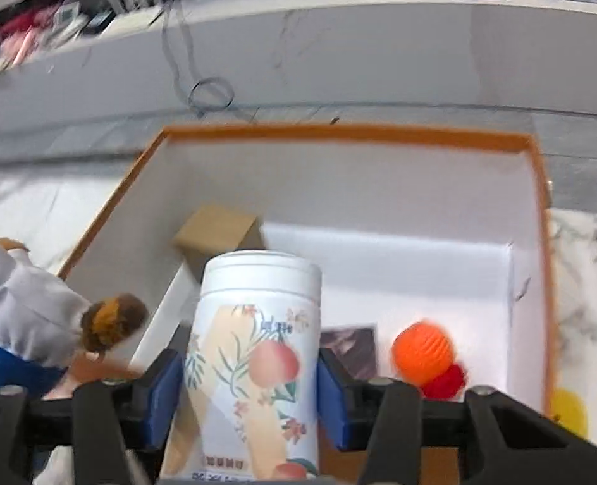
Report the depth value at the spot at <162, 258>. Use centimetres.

40.2 cm

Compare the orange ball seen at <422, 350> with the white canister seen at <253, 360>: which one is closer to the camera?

the white canister

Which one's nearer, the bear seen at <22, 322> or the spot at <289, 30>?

the bear seen at <22, 322>

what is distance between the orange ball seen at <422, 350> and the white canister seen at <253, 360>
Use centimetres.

20.9 cm

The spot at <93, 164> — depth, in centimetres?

123.6 cm

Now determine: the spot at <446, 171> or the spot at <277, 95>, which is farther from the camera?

the spot at <277, 95>

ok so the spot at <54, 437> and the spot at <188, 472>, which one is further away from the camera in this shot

the spot at <188, 472>

